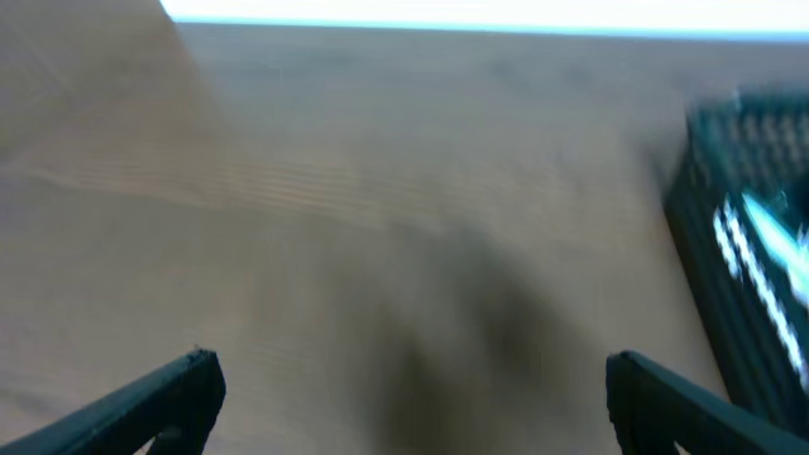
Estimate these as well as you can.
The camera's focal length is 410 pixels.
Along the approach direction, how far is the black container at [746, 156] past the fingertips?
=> About 23.4 cm
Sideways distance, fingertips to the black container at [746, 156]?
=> Right: 26.0 cm
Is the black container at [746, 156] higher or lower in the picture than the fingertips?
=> Higher
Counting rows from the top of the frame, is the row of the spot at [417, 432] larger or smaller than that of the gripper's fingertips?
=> Larger
